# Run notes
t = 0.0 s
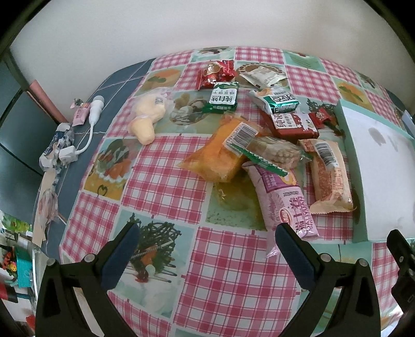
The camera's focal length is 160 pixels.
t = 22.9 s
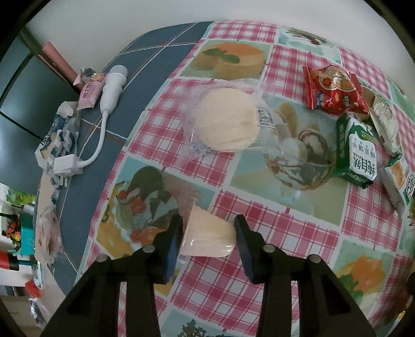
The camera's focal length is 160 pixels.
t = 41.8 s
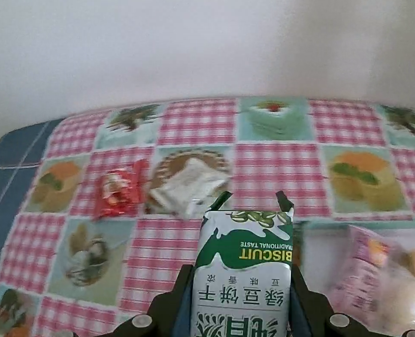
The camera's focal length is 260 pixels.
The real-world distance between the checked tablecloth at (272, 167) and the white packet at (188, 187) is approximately 11.7 centimetres.
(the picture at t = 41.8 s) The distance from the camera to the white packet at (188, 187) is 32.7 centimetres.
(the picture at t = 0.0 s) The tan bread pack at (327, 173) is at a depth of 13.3 centimetres.
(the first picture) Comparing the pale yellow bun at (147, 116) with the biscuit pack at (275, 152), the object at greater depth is the pale yellow bun.
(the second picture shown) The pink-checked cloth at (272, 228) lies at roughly 11.8 centimetres from the camera.
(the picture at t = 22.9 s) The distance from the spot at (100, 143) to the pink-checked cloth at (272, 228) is 23.8 centimetres.
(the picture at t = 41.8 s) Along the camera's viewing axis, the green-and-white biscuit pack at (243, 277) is 9.6 centimetres out.
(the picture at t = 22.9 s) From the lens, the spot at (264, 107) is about 10.4 centimetres away.
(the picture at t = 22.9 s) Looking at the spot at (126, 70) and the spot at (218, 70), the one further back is the spot at (126, 70).
